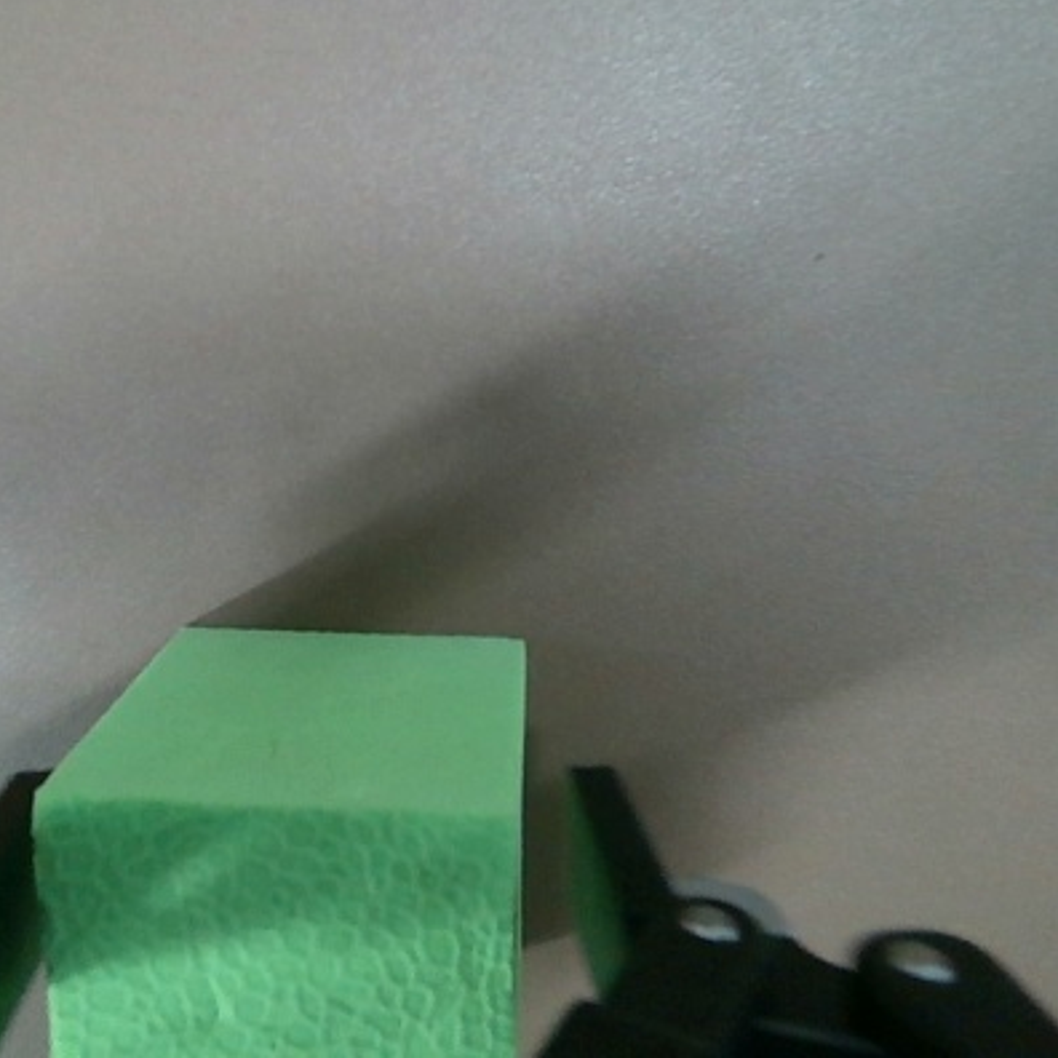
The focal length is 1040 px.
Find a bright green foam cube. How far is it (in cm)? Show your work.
Location: (281, 832)
Endpoints: (36, 842), (519, 842)
Apparent span = 519 − 36 = 483 px
Physical span ≈ 5.7 cm
Distance from the camera = focal length × physical span ÷ apparent span = 1040 × 5.7 ÷ 483 = 12.3 cm
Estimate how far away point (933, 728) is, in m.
0.172
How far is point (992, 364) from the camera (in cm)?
16.2
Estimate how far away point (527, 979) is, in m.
0.186
